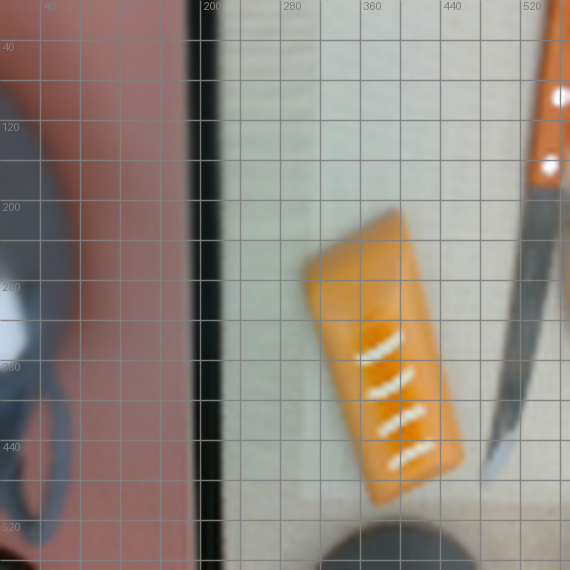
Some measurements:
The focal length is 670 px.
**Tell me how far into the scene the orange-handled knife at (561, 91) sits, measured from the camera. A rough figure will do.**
about 293 mm

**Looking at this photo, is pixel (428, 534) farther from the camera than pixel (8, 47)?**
yes

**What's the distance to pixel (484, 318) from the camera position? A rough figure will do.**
about 327 mm

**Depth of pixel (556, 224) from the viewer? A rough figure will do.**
about 308 mm

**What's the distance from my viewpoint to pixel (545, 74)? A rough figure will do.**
about 293 mm

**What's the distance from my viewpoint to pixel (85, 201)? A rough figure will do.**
about 283 mm

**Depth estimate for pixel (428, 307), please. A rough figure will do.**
about 325 mm

